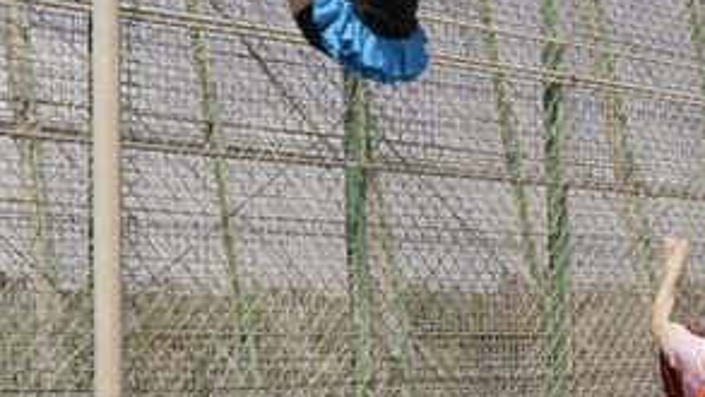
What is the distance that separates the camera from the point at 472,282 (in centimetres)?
558

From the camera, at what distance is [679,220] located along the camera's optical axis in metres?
5.97

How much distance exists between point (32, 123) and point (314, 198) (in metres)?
1.03

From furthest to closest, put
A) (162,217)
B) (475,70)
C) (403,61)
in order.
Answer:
(475,70)
(162,217)
(403,61)

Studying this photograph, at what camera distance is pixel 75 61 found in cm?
447

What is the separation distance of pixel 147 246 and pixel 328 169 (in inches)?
37.9

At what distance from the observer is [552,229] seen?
5.73 meters

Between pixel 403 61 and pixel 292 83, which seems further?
pixel 292 83

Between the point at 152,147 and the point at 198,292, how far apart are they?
0.45 metres

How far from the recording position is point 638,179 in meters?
5.89

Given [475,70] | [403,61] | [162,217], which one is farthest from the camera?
[475,70]

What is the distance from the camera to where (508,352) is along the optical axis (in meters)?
5.60

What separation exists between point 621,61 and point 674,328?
4.04 feet

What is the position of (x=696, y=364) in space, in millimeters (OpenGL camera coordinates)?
(1051, -508, -4945)

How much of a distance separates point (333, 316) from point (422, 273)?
43 cm

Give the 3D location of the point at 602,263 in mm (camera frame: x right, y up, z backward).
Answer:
(914, -237, -5891)

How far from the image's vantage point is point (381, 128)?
539 cm

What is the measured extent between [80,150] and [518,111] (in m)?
1.71

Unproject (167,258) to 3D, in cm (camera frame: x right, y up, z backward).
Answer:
(-53, -17, -452)

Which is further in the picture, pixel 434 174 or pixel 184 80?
pixel 434 174

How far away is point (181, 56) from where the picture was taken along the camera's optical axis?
15.1 ft

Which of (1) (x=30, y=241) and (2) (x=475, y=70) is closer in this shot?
(1) (x=30, y=241)

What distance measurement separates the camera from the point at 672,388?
506 centimetres
